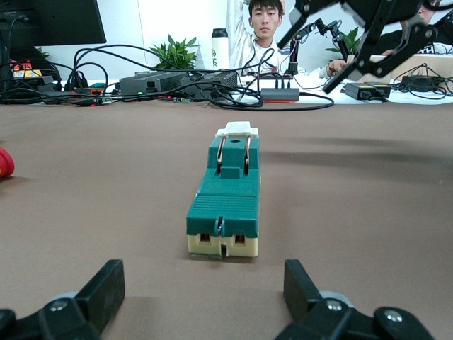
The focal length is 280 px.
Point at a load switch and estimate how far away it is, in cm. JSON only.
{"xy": [226, 201], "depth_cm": 17.9}
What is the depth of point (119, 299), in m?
0.143
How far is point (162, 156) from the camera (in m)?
0.342
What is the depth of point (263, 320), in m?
0.132
